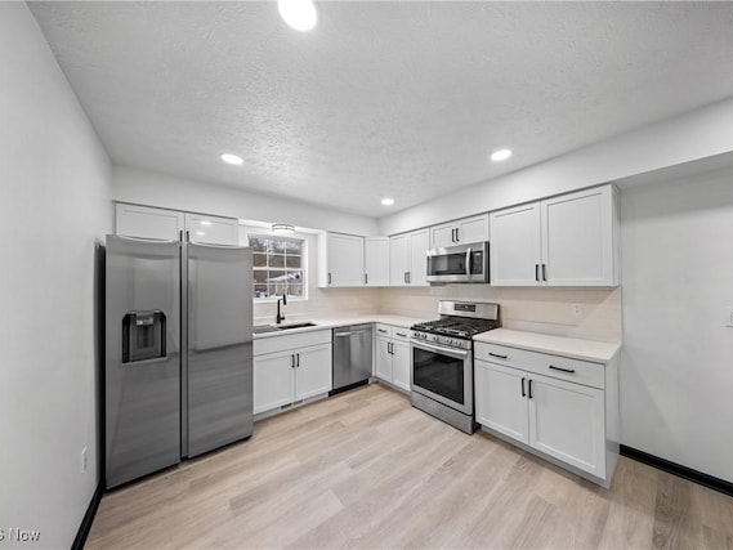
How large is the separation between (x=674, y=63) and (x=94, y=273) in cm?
367

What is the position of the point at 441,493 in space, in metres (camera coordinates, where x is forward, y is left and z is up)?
(1.83, -0.53, -1.51)

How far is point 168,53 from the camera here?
4.35 ft

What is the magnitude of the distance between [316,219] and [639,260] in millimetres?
3437

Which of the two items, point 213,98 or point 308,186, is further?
point 308,186

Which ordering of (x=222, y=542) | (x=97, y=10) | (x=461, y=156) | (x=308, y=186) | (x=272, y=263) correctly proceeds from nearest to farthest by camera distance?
(x=97, y=10), (x=222, y=542), (x=461, y=156), (x=308, y=186), (x=272, y=263)

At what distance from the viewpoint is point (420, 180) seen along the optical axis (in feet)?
9.47

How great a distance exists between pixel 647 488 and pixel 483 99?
286cm

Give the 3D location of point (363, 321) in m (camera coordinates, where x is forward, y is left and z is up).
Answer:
(3.79, 0.01, -0.65)

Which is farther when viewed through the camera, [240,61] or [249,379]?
[249,379]

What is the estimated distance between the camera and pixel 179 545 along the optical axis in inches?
61.0

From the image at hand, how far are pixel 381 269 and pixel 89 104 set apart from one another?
3.33m

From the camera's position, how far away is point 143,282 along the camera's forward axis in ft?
6.99

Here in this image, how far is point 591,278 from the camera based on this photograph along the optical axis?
212 centimetres

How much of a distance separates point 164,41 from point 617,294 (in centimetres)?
343

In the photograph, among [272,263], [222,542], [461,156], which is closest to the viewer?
[222,542]

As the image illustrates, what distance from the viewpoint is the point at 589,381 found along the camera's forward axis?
183 centimetres

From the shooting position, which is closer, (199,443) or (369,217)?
(199,443)

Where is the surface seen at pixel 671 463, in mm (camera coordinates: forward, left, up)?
(1934, -2349, -1441)

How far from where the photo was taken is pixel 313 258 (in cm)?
414

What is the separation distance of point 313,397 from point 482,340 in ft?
6.80

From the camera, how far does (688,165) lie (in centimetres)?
171

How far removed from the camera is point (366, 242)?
431 centimetres
